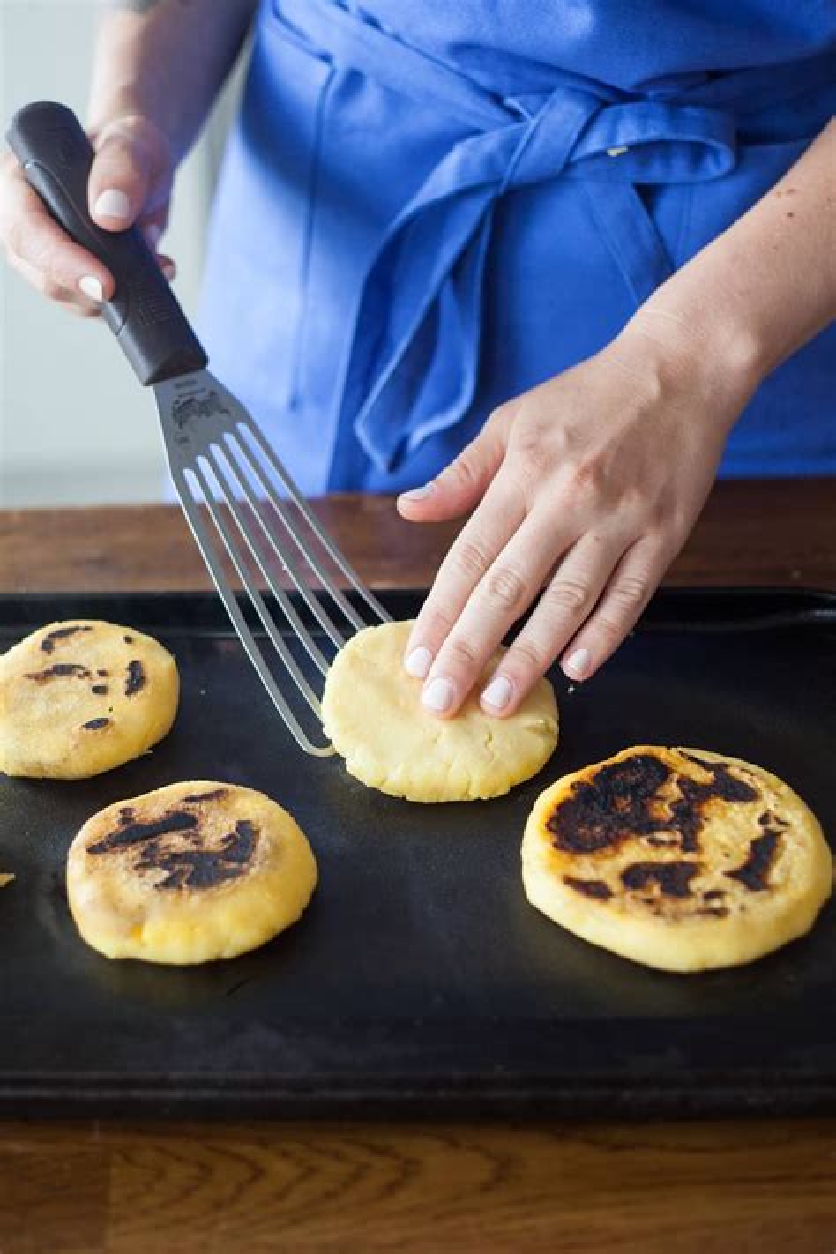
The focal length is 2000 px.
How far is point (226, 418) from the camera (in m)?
0.73
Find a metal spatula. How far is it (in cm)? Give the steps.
Pixel: (203, 429)
Endpoints: (34, 106), (330, 752)
Span in pixels = √((330 - 34)² + (752 - 106)²) = 711 px
True span ≈ 26.0 cm
Distance from the camera = focal length · true span / span in pixels = 2000 · 26.0 / 711 = 73.1 cm
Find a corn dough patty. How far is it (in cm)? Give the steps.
Pixel: (678, 858)
Endpoints: (522, 843), (829, 875)
Span in pixels = √((829 - 522)² + (875 - 843)²) = 309 px
True span ≈ 9.8 cm
Distance from the camera = focal length · true span / span in pixels = 2000 · 9.8 / 309 = 63.4 cm
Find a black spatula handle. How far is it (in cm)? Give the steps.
Pixel: (117, 249)
Endpoints: (25, 108), (180, 373)
Span in pixels = √((180 - 25)² + (373 - 108)²) = 307 px
True span ≈ 11.2 cm
Distance from the camera = focal length · true span / span in pixels = 2000 · 11.2 / 307 = 73.0 cm
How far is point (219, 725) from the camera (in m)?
0.72
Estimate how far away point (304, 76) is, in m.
0.84
